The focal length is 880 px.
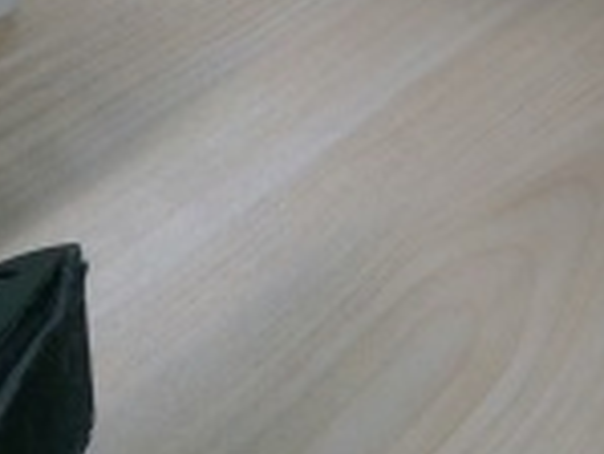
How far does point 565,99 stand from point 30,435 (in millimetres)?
186

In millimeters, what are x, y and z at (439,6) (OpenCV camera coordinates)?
(36, -58, 233)

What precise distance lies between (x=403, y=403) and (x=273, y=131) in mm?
66

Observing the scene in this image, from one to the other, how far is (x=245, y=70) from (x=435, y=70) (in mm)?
50

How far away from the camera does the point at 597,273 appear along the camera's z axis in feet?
0.660

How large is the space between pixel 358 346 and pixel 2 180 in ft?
0.252

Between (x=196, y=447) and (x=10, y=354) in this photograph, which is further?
(x=196, y=447)

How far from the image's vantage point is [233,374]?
0.164 metres

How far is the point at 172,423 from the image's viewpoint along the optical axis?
6.15 inches

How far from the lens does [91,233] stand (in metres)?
0.171

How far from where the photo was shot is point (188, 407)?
0.521 feet

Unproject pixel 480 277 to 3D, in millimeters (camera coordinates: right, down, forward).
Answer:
(39, 11, 192)

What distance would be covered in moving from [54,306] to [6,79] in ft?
0.377

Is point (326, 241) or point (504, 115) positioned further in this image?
point (504, 115)

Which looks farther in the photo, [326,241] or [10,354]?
[326,241]

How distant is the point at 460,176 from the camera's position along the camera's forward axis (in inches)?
8.07

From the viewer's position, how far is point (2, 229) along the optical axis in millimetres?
166

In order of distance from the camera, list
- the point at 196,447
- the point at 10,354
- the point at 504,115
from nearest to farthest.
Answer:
the point at 10,354 < the point at 196,447 < the point at 504,115

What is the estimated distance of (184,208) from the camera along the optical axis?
0.179 metres

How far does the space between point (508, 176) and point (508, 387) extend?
54 millimetres

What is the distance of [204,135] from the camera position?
0.624ft

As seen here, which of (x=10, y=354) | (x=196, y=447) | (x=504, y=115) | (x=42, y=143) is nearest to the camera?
(x=10, y=354)

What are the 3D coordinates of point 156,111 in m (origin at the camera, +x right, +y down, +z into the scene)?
(-0.031, -0.025, 0.190)
